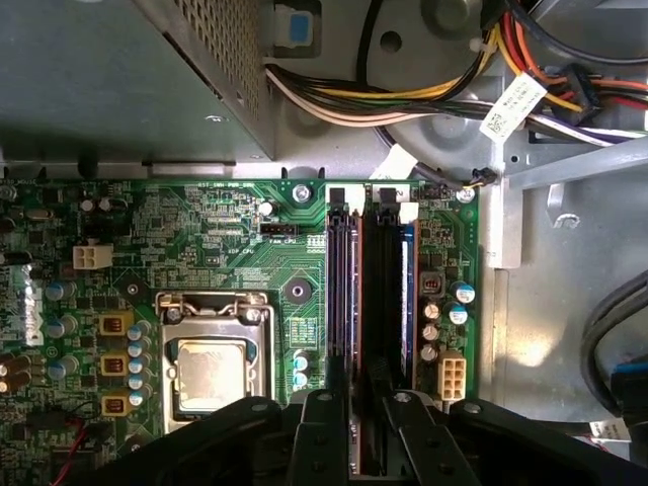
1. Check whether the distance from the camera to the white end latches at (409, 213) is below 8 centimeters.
Nope.
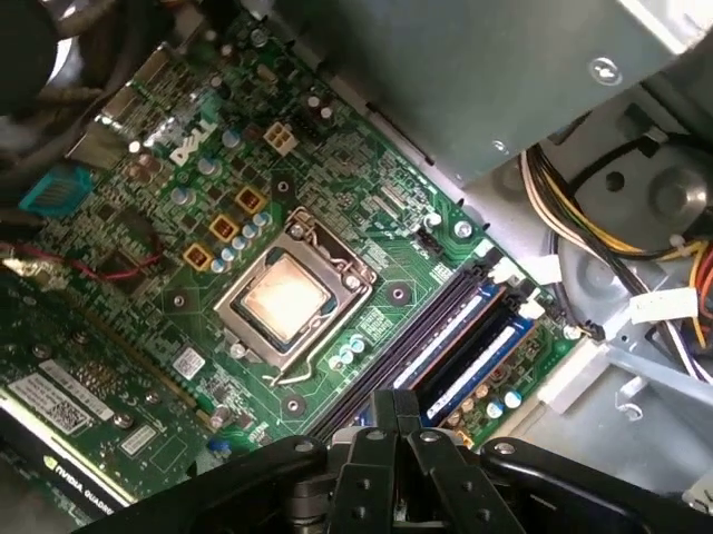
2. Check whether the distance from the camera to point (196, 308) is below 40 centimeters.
Yep.
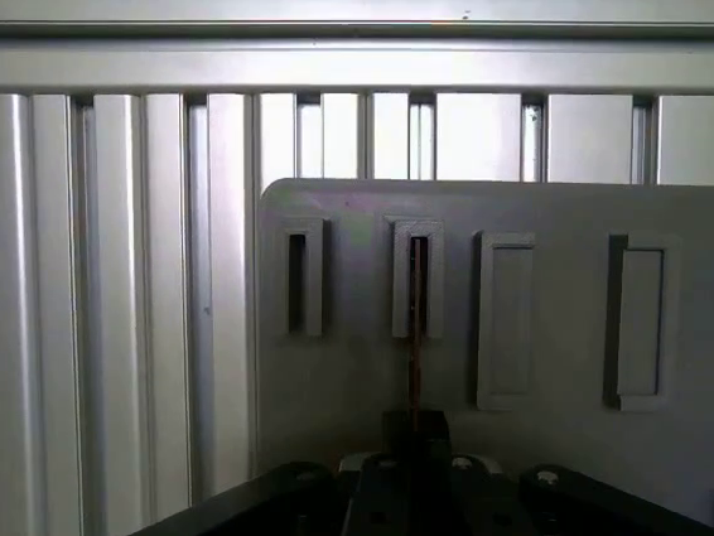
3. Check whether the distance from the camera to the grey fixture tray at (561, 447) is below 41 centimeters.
Yep.
